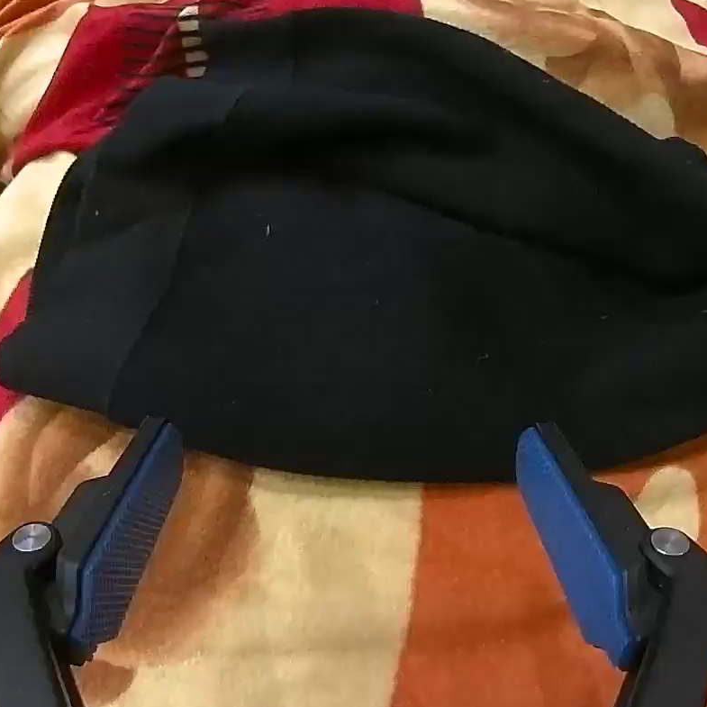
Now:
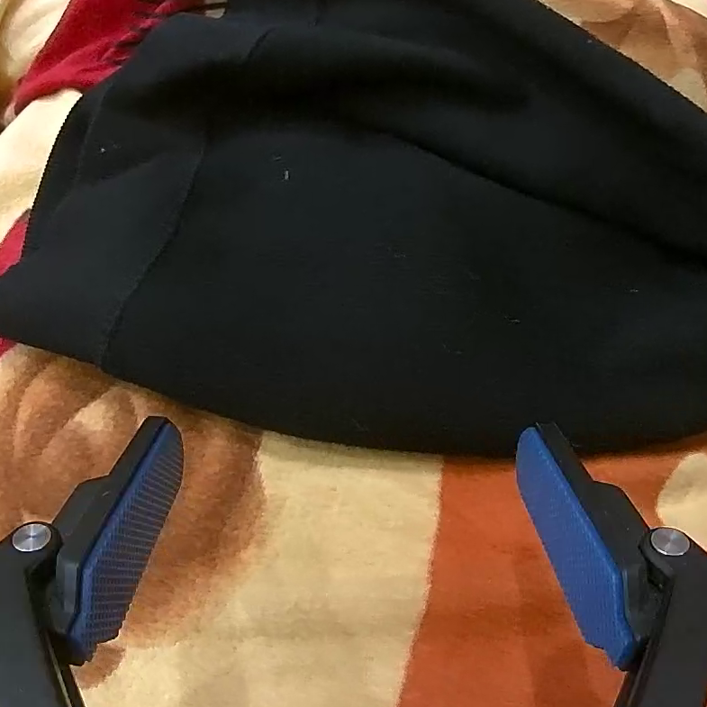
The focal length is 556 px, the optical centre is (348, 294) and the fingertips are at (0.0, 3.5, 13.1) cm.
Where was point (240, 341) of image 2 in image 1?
[231, 387]
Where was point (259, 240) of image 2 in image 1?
[246, 292]
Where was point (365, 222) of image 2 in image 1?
[344, 271]
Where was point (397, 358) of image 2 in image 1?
[376, 396]
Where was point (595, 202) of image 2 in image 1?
[565, 237]
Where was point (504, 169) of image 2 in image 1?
[477, 211]
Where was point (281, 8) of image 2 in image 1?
[258, 67]
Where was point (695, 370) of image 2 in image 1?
[662, 390]
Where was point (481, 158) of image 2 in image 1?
[454, 203]
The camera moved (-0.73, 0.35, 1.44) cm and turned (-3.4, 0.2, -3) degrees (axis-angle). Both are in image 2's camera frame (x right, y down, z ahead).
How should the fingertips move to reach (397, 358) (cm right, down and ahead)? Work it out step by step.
Same point in image 1: (376, 396)
Lens distortion: small
With the camera's turn undone = (376, 396) rotated by (3.4, -0.2, 3) degrees = (369, 363)
Parallax in x = 369 - 397 = -28 px
Pixels from centre = 369 - 348 = 21 px
Depth = (focal length * move right - pixels from centre * move ahead) / parallax = (556 * (-0.73) - 21 * 1.44) / (-28) = (-405.88 - 30.24) / (-28) = -436.12 / (-28) = 15.6 cm
Right of the camera = (x - centre x) * depth / focal length = (397 - 348) * 15.6 / 556 = 1.4 cm
Down from the camera = (y - centre y) * depth / focal length = (358 - 294) * 15.6 / 556 = 1.8 cm
Offset = (right, down, depth) - fingertips = (1.4, 1.8, 15.6) - (0.0, 3.5, 13.1) = (1.4, -1.7, 2.5) cm
Between the fingers? no
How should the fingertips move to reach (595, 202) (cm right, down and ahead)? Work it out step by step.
Same point in image 1: (565, 237)
Lens distortion: too large to triangulate
Depth ≈ 19.6 cm
Right of the camera ≈ 9.5 cm
Down from the camera ≈ -3.5 cm
Offset = (right, down, depth) - fingertips = (9.5, -3.5, 19.6) - (0.0, 3.5, 13.1) = (9.5, -7.0, 6.5) cm
Between the fingers? no
